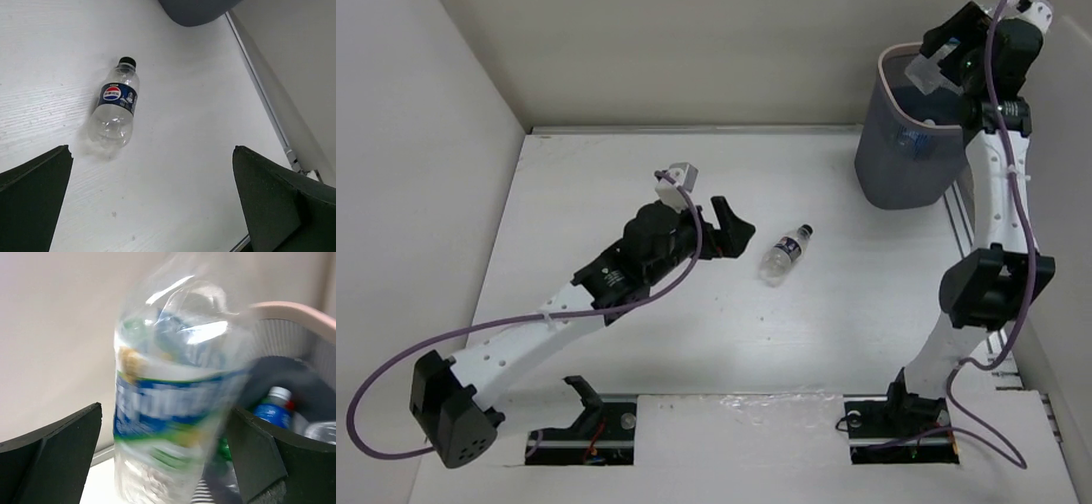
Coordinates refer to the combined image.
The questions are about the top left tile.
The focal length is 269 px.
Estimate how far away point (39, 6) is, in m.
0.42
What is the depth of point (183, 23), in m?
0.59
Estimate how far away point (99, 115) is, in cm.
37.6
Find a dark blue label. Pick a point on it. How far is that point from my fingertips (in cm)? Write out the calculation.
Where the fingertips would meet: at (150, 151), depth ≈ 14.9 cm
Dark blue label: at (118, 96), depth ≈ 38.7 cm
Forward = object depth - fingertip depth = 38.7 - 14.9 = 23.8 cm
Right of the fingertips ≈ -5.6 cm
Down from the fingertips ≈ -5.3 cm
Straight-line distance = √(forward² + right² + down²) = √(23.8² + (-5.6)² + (-5.3)²) = 25.0 cm
